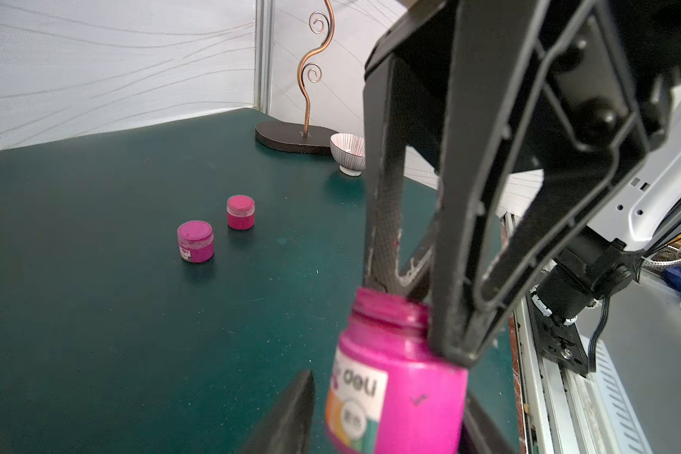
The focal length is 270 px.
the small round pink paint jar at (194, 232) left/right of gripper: left
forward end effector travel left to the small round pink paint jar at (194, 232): 0.20 meters
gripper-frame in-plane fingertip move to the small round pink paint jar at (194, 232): 0.20 meters left, 0.05 meters down
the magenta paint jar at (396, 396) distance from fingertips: 0.04 meters
